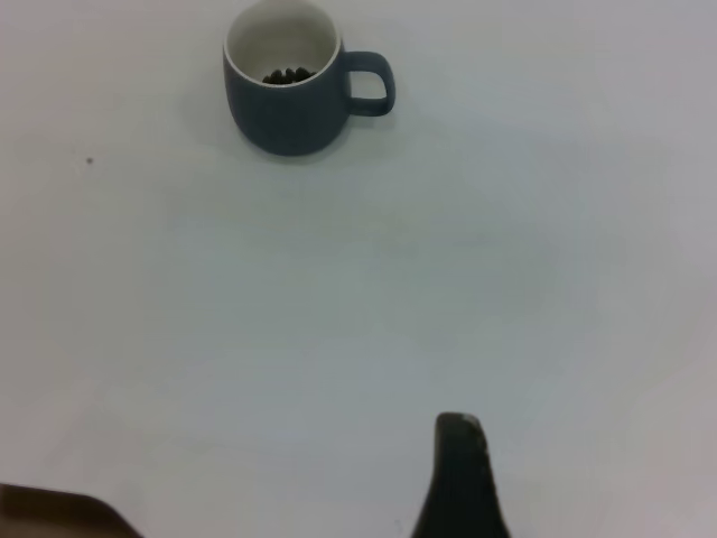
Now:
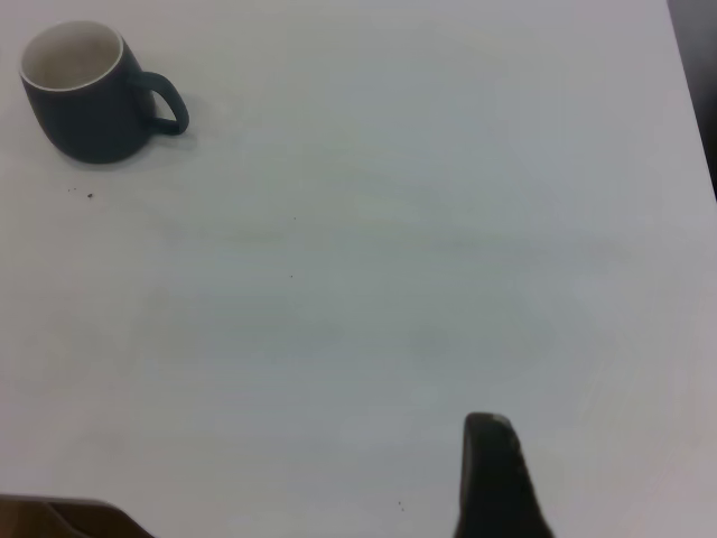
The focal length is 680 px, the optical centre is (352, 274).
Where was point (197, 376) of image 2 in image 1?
[194, 367]
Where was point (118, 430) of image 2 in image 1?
[109, 421]
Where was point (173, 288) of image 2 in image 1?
[172, 268]
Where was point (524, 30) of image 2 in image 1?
out of view
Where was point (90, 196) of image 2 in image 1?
[86, 157]
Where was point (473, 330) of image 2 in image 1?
[487, 338]
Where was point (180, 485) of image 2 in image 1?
[172, 484]
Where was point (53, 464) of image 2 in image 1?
[42, 452]
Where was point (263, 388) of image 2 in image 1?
[262, 386]
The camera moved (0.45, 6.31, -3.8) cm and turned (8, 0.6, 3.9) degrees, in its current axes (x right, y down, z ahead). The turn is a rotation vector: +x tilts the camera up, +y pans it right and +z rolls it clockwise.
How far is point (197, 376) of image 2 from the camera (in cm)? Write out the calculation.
Same point in image 1: (194, 367)
Lens distortion: small
Without the rotation = (194, 367) rotated by (-8, -0.6, -3.9) degrees = (192, 478)
Disparity in y = 478 - 376 = 102 px
Pixels from centre = 478 - 274 = 204 px
Depth = (focal length × move down - pixels from centre × move ahead) / disparity = (680 × 6.31 - 204 × (-3.8)) / 102 = (4290.8 - (-775.2)) / 102 = 5066 / 102 = 49.7 cm
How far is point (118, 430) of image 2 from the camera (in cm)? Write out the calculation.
Same point in image 1: (109, 421)
Lens distortion: small
Without the rotation = (109, 421) rotated by (-8, -0.6, -3.9) degrees = (105, 542)
Disparity in y = 542 - 430 = 112 px
Pixels from centre = 542 - 274 = 268 px
Depth = (focal length × move down - pixels from centre × move ahead) / disparity = (680 × 6.31 - 268 × (-3.8)) / 112 = (4290.8 - (-1018.4)) / 112 = 5309.2 / 112 = 47.4 cm
